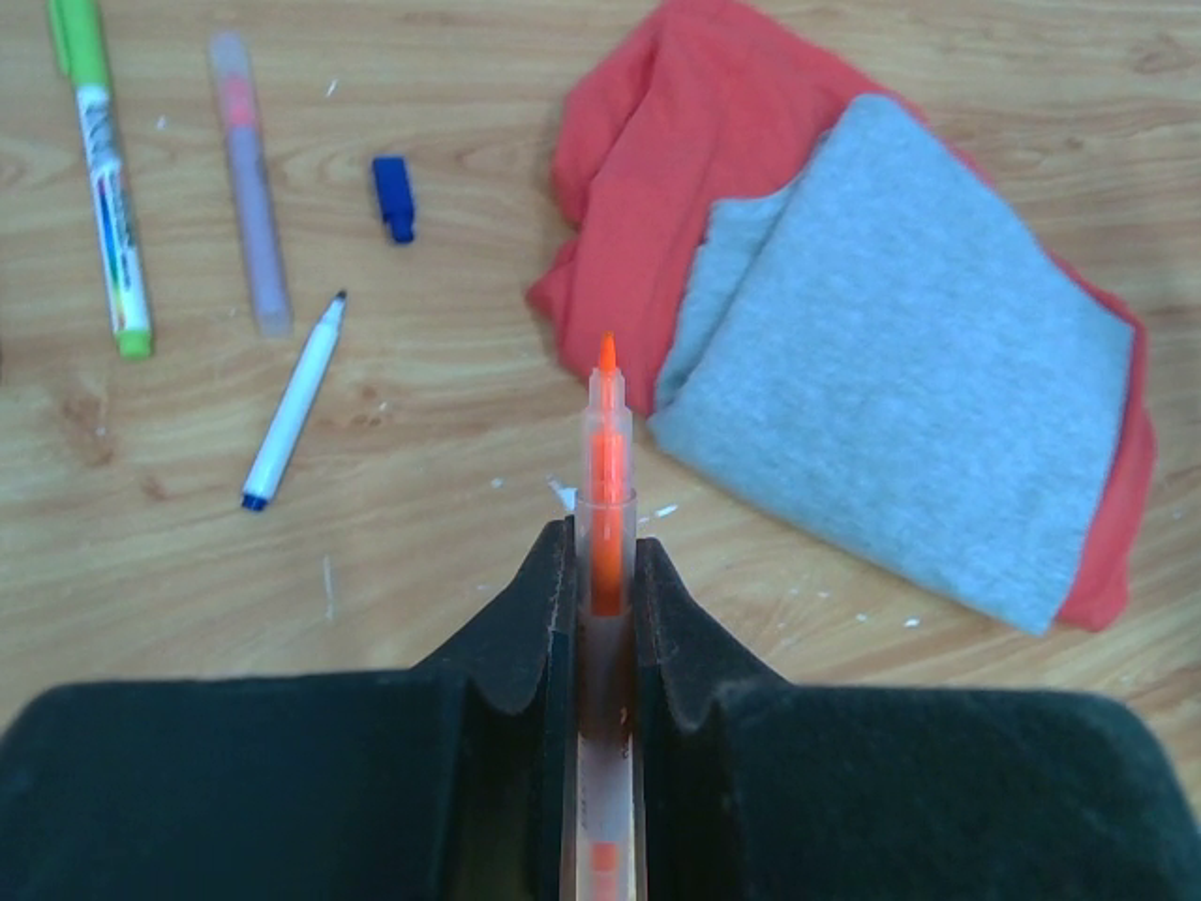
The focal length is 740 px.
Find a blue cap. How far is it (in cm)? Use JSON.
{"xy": [389, 169], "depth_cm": 28.4}
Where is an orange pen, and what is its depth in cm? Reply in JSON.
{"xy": [607, 520], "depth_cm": 11.3}
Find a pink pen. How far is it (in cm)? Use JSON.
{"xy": [228, 51], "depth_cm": 27.7}
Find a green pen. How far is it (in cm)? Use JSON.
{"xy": [122, 244], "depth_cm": 25.0}
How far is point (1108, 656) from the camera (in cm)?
35.7
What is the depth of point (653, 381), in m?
0.30
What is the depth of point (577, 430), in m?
0.30
